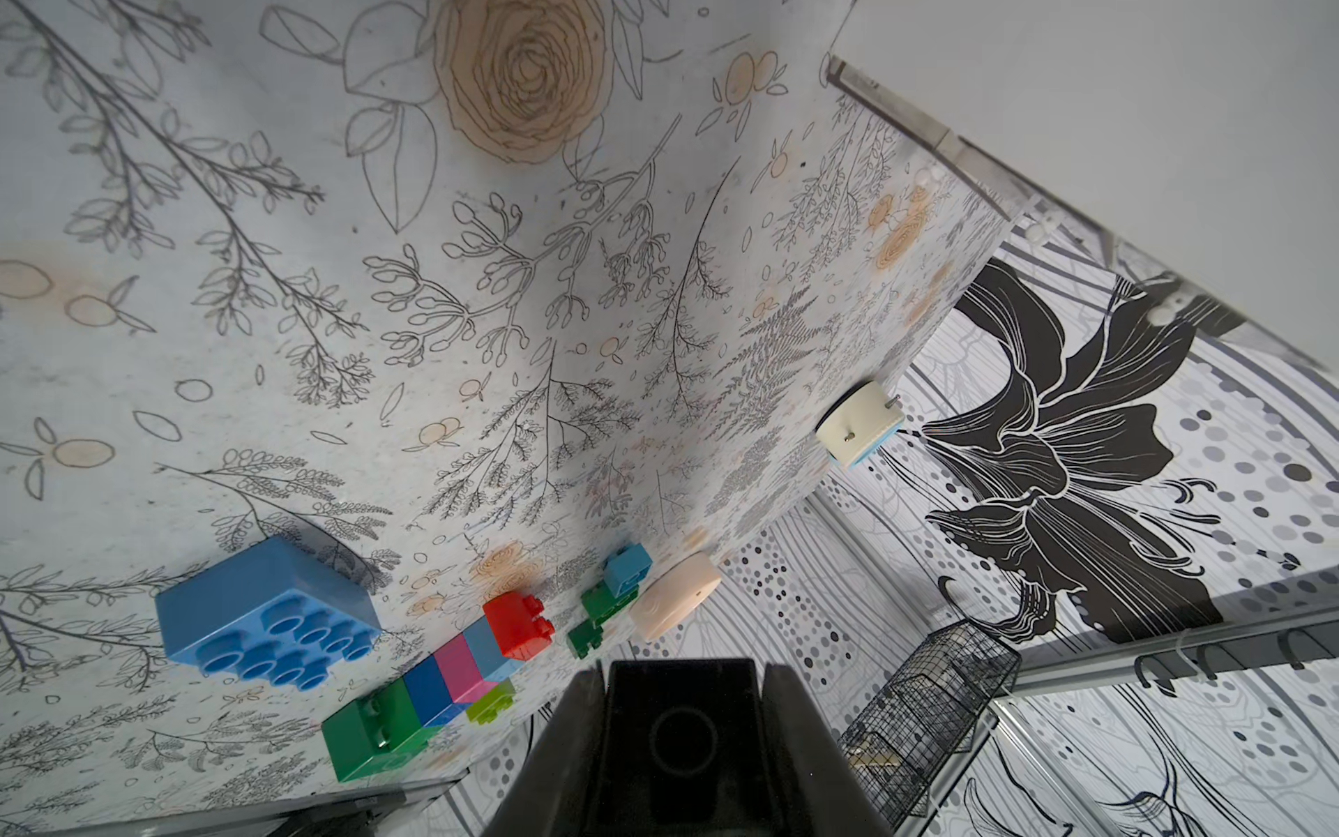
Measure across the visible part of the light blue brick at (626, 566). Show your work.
Real span ≈ 4.0 cm
Edge pixels: (606, 584), (645, 551)
Span in pixels = √((645 - 606)² + (584 - 551)²) = 51 px
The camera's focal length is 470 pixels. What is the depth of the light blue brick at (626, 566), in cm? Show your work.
Distance = focal length × real span / span in pixels = 470 × 4.0 / 51 = 36.9 cm
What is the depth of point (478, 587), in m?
0.265
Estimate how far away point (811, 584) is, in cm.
90.7
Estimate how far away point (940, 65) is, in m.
0.130
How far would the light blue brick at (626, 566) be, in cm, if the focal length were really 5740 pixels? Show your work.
Distance = focal length × real span / span in pixels = 5740 × 4.0 / 51 = 450.2 cm
